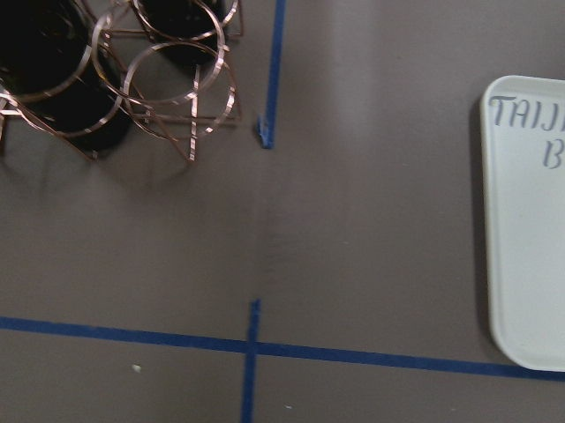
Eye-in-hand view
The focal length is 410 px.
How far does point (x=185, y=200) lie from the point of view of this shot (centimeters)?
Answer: approximately 38.6 centimeters
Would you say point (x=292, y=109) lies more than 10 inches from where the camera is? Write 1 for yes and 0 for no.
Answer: 1
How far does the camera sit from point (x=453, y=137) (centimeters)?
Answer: approximately 39.2 centimeters
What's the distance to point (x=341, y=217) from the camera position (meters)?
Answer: approximately 0.379 meters
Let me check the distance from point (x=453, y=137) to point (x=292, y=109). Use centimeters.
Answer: approximately 15.6 centimeters
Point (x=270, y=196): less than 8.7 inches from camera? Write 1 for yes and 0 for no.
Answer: 0
